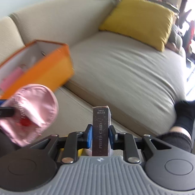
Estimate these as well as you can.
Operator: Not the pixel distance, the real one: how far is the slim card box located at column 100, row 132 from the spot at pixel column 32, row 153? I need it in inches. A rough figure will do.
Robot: Taking depth into account, the slim card box located at column 100, row 132 and the spot at pixel column 32, row 153 are 3 inches apart.
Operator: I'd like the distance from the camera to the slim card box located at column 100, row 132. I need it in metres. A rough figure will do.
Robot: The distance from the camera to the slim card box located at column 100, row 132 is 0.11 metres.
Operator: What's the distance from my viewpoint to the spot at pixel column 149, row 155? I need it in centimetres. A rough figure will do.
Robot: The distance from the camera to the spot at pixel column 149, row 155 is 6 centimetres.
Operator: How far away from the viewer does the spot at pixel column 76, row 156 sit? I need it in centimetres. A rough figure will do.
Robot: The depth of the spot at pixel column 76, row 156 is 6 centimetres.
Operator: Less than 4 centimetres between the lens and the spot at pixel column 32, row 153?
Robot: no
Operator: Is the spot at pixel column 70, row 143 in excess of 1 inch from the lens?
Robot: yes
